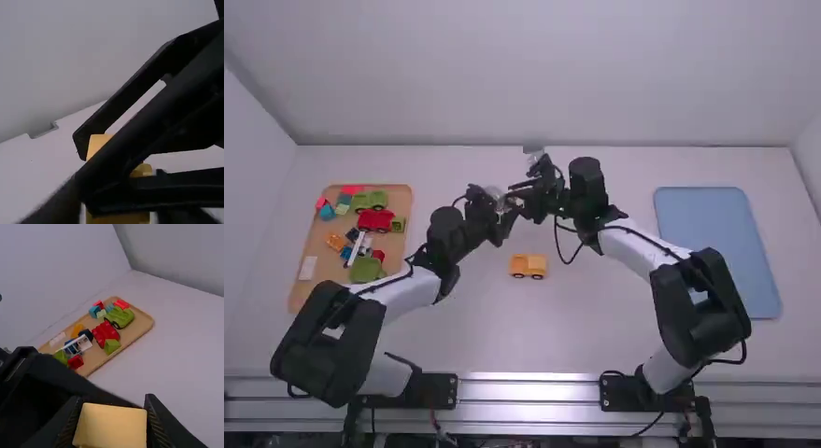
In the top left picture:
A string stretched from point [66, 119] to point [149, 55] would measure 353 mm.
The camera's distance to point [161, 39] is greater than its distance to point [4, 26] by 290 mm.
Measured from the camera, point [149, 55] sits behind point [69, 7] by 230 mm.
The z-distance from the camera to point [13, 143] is 397 mm.
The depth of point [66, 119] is 474 mm.
